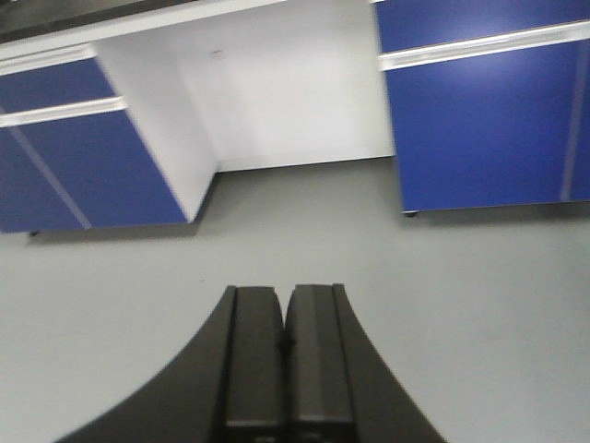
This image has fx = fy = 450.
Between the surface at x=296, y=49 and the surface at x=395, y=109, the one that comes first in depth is the surface at x=395, y=109.
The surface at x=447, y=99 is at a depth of 39.9 in.
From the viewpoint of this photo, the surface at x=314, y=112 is 56.7 in away.
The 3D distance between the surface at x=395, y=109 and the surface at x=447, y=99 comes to 4.4 in.
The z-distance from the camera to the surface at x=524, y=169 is 44.0 in.
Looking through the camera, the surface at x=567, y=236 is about 44.0 in away.
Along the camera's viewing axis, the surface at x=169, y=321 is 48.2 in out.
